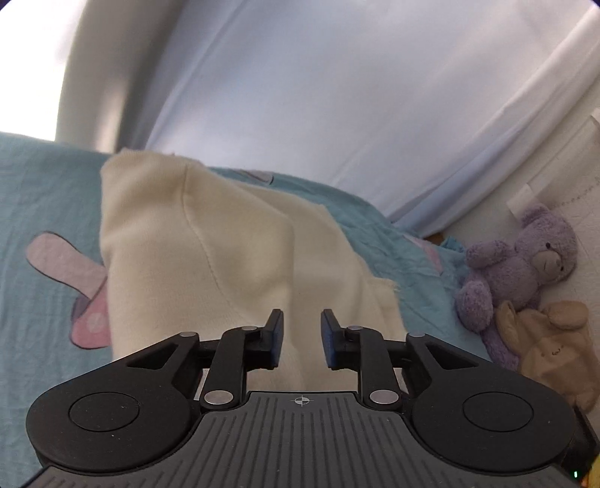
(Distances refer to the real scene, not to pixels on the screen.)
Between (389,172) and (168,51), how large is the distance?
0.457 metres

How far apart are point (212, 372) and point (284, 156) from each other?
42.9 centimetres

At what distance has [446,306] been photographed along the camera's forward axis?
417 millimetres

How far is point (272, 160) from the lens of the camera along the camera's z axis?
1.495 feet

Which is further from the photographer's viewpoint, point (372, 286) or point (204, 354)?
point (372, 286)

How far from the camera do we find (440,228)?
74.8 centimetres

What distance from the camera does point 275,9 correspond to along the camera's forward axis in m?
0.236

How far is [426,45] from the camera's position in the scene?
31.0 centimetres

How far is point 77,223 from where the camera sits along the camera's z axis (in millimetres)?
187

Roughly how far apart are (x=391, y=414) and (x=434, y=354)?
0.119ft

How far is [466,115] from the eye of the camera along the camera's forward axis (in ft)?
1.419

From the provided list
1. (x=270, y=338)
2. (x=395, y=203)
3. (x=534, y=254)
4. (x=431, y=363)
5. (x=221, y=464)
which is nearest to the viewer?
(x=221, y=464)

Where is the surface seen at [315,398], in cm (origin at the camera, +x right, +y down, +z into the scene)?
(0.3, 3.7, 6.1)

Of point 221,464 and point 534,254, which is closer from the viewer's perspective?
point 221,464

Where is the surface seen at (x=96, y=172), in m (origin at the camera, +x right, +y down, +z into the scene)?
(-0.207, -0.076, 0.222)

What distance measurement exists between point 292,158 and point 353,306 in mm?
285

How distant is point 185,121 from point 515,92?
62.3 cm

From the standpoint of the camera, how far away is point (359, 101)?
0.390 meters

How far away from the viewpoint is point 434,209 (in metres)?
0.724

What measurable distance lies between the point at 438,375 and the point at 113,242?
20.6 cm

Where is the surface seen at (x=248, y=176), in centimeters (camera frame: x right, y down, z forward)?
(-7.8, -10.6, 40.2)

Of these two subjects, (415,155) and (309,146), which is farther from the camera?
(415,155)

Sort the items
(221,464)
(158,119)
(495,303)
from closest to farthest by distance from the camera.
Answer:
(221,464) → (158,119) → (495,303)
